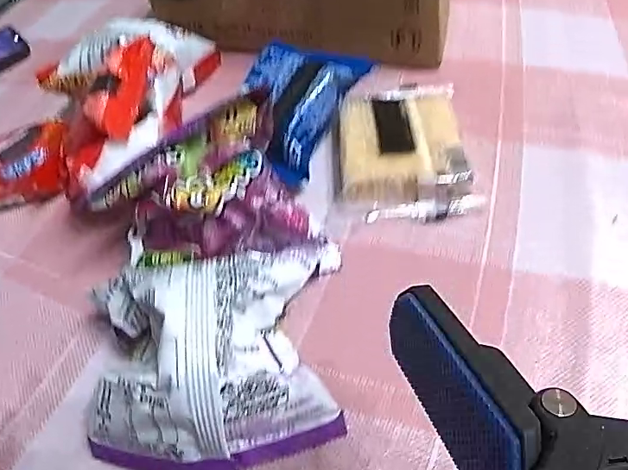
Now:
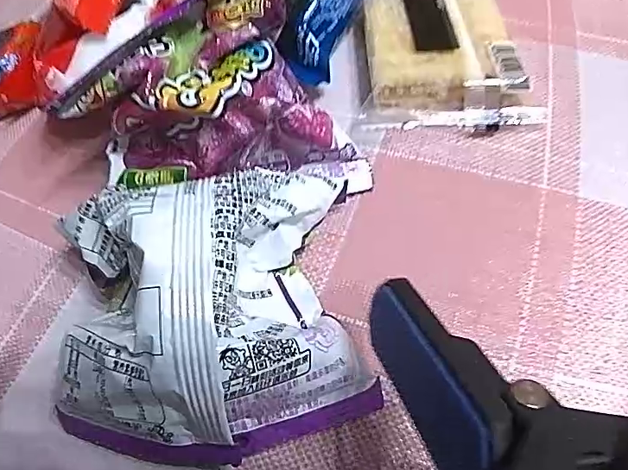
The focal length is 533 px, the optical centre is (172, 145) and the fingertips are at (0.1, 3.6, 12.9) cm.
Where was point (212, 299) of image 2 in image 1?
[214, 349]
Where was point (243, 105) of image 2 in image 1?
[238, 204]
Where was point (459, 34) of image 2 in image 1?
[417, 138]
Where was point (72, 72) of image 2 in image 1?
[99, 170]
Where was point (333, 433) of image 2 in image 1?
[307, 453]
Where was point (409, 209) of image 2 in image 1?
[369, 282]
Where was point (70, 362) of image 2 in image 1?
[103, 399]
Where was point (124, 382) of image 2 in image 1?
[148, 410]
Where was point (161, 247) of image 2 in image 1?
[176, 310]
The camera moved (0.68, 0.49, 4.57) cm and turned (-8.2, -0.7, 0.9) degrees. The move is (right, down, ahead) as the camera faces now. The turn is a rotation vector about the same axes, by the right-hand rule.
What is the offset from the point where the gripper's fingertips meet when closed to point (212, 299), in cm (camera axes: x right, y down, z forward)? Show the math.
Match in image 1: (214, 349)
Lens distortion: too large to triangulate
Depth by eye ≈ 11.2 cm
Right of the camera = (x - centre x) · depth / focal length = (212 - 172) · 11.2 / 533 = 0.8 cm
Down from the camera = (y - centre y) · depth / focal length = (299 - 145) · 11.2 / 533 = 3.2 cm
From the fingertips = (right, down, depth) - fingertips = (0.8, 3.2, 11.2) - (0.1, 3.6, 12.9) = (0.7, -0.4, -1.7) cm
Between the fingers? yes
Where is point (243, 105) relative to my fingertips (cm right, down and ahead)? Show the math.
Match in image 1: (238, 204)
Lens distortion: too large to triangulate
Depth by eye ≈ 15.2 cm
Right of the camera = (x - centre x) · depth / focal length = (243 - 172) · 15.2 / 533 = 2.0 cm
Down from the camera = (y - centre y) · depth / focal length = (105 - 145) · 15.2 / 533 = -1.1 cm
From the fingertips = (right, down, depth) - fingertips = (2.0, -1.1, 15.2) - (0.1, 3.6, 12.9) = (1.9, -4.7, 2.3) cm
Between the fingers? no
